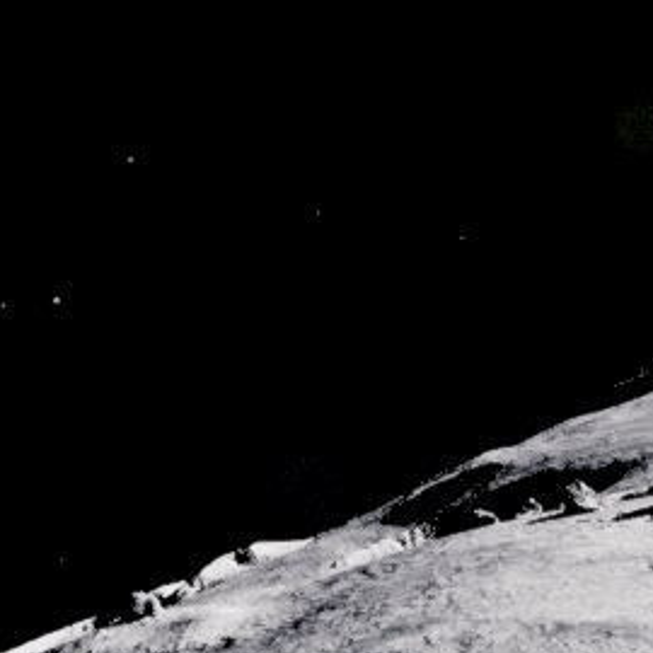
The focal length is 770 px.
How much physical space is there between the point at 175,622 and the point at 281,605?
33.3 feet

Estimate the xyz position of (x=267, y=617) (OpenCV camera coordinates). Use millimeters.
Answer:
(-3745, 24341, 68364)

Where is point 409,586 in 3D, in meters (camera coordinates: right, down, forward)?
(5.35, 15.03, 45.15)

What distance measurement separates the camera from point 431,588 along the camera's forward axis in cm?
4066

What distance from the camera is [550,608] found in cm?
2651

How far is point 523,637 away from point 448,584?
55.8 ft

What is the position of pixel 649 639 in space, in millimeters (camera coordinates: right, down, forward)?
(8561, 8310, 19299)

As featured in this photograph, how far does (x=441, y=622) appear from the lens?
99.8 ft

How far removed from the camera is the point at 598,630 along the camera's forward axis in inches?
865

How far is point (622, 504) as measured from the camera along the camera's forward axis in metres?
58.6

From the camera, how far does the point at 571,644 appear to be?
21.0 metres

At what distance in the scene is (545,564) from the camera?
35813 mm

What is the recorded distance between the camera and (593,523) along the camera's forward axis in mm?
47850

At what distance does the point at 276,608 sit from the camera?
72180mm
